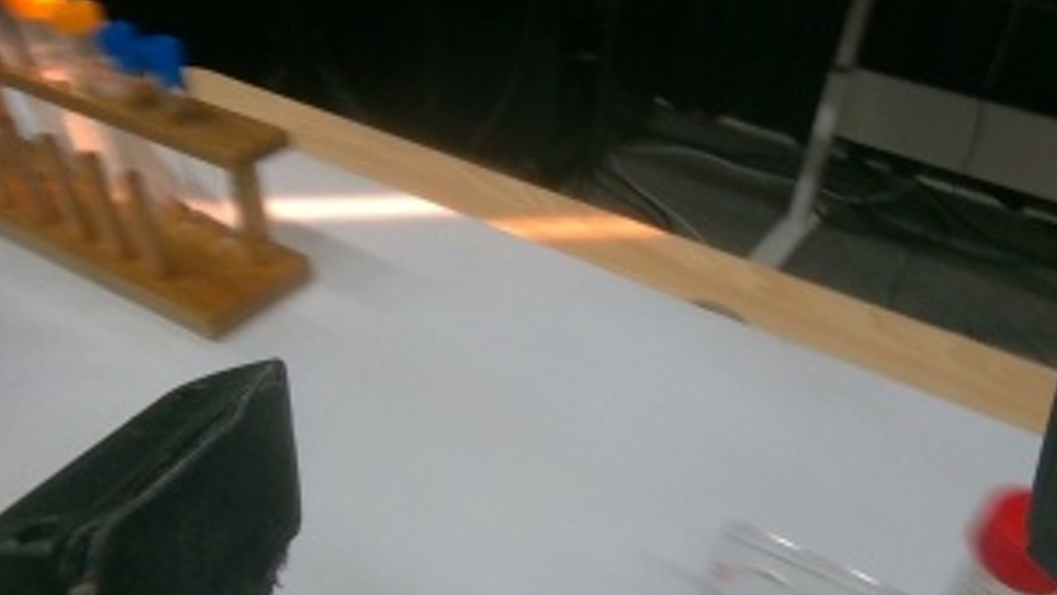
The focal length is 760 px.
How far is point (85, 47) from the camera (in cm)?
36.4
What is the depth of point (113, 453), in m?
0.067
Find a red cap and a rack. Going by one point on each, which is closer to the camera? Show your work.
Red cap: at (999, 533), depth ≈ 15.3 cm
Rack: at (204, 271), depth ≈ 38.7 cm
Comparison: 15.3 < 38.7
Answer: red cap
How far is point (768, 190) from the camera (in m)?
1.964
